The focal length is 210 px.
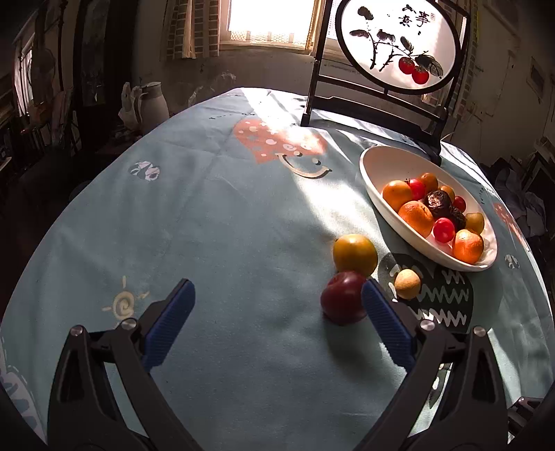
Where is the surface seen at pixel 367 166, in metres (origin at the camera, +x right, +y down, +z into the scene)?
(0.125, -0.074, 0.273)

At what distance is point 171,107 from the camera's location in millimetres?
1068

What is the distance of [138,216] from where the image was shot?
0.186 m

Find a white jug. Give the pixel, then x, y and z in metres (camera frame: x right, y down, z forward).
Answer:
(154, 104), at (-0.507, -0.476, 0.679)

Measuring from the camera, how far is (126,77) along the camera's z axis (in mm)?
861

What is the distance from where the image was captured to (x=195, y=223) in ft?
0.633

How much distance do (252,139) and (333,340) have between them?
28.6 centimetres

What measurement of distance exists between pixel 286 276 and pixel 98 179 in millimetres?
272

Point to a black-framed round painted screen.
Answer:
[395,45]

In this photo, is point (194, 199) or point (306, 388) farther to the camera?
point (194, 199)

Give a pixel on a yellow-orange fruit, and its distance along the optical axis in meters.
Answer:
(355,254), 0.159 meters

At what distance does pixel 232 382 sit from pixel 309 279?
0.102m

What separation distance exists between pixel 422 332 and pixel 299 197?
0.643 feet

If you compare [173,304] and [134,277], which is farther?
[134,277]

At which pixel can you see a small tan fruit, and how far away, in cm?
(408, 283), 15.5 cm

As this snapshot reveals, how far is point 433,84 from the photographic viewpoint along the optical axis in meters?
0.314

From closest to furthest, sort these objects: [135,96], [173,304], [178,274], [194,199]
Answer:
[173,304]
[178,274]
[194,199]
[135,96]

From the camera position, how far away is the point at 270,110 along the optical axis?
443 millimetres

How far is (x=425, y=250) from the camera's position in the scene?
174 millimetres

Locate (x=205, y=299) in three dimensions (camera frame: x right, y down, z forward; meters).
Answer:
(-0.054, 0.060, 0.147)

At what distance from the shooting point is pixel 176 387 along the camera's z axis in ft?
0.315

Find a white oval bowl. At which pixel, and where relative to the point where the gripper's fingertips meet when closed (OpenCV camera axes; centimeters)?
(378, 205), offset (11.0, -5.1, 8.3)

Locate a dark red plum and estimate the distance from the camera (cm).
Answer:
(342, 297), 13.2 cm
